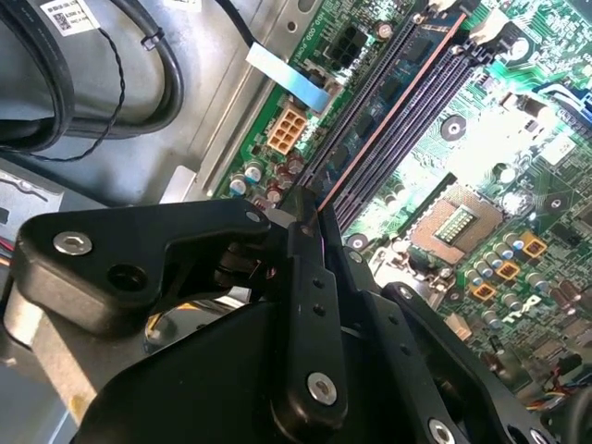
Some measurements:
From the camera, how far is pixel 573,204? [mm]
~192 millimetres

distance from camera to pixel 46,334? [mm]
~64 millimetres

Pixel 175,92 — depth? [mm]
~166 millimetres

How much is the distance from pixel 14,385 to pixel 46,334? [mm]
~118 millimetres

